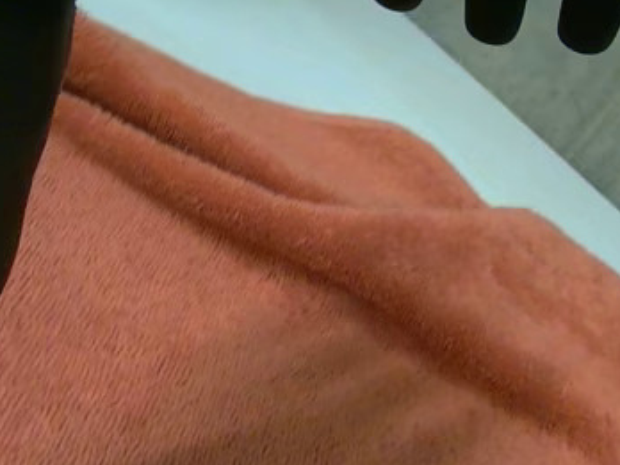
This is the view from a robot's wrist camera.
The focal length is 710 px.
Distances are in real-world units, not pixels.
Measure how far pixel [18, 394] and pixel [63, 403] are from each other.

1.2 centimeters

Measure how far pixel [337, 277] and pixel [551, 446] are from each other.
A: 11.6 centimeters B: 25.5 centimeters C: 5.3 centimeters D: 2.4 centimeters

A

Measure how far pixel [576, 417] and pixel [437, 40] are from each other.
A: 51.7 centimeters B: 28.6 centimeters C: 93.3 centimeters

A

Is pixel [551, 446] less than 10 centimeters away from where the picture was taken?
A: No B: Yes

A

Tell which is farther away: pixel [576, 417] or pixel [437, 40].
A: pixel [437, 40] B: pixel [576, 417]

A

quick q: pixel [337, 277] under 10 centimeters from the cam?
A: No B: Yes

A

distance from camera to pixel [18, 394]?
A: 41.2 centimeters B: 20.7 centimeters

B

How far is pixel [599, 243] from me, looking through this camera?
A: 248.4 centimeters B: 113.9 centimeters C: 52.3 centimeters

C

